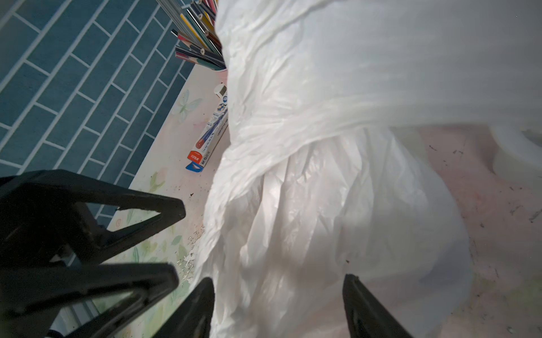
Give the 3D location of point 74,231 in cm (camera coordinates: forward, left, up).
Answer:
(10.8, 11.4, -2.9)

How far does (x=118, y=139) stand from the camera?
0.53 m

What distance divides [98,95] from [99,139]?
0.10 meters

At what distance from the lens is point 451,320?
0.19m

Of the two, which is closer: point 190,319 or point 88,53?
point 190,319

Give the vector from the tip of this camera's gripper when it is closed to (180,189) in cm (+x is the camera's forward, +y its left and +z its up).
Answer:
(33.2, 21.1, 2.5)

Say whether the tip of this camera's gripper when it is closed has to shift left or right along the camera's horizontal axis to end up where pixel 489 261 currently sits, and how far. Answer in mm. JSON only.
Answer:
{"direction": "right", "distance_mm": 218}

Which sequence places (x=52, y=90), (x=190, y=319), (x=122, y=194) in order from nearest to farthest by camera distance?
(x=190, y=319) < (x=122, y=194) < (x=52, y=90)

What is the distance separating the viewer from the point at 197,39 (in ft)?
0.93

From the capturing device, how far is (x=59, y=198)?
10.0cm

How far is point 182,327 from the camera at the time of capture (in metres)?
0.07

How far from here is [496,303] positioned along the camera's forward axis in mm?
180

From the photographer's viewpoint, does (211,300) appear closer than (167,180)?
Yes

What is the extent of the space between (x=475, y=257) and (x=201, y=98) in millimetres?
587

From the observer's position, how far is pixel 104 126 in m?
0.50

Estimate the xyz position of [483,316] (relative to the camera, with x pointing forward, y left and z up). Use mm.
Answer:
(181, -199, -124)

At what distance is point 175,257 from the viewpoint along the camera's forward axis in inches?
14.36

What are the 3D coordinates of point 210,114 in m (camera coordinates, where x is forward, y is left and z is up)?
(0.474, 0.162, 0.145)

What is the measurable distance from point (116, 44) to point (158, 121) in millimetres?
197

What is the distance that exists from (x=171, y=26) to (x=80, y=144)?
40.8 centimetres

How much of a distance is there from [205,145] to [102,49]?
357 millimetres

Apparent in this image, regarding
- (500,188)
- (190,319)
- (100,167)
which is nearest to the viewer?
(190,319)

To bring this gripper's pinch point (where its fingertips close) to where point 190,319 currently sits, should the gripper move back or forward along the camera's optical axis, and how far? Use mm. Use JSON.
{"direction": "back", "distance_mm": 24}

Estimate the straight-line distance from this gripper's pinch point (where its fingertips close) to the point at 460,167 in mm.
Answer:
266

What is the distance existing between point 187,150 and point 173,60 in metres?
0.34

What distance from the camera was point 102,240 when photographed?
4.63 inches
